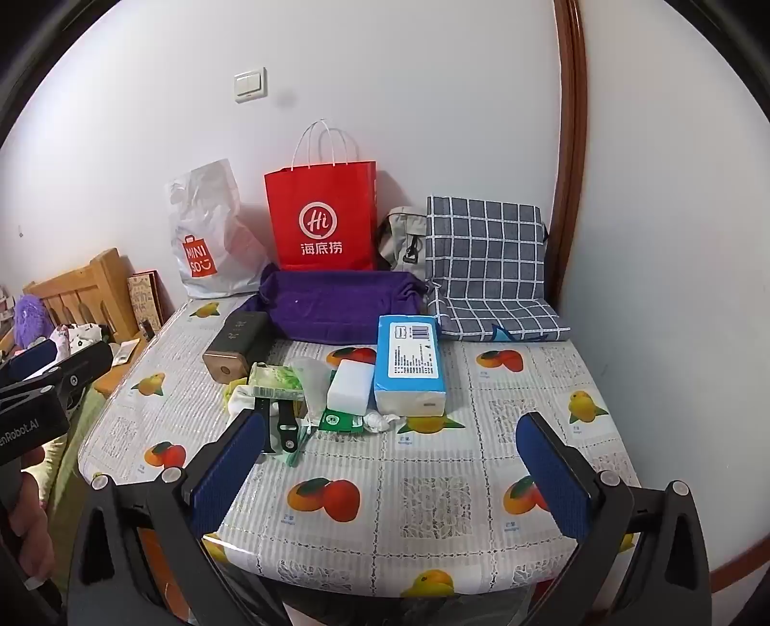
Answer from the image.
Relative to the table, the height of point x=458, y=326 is 2.7 cm.
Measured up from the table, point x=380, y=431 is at 0.0 cm.
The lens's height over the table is 32.7 cm.
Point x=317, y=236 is 12.1 cm above the table.
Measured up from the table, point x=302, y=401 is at 2.1 cm.
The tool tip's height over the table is 22.1 cm.
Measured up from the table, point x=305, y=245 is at 10.0 cm.
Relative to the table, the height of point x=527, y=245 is 12.4 cm.
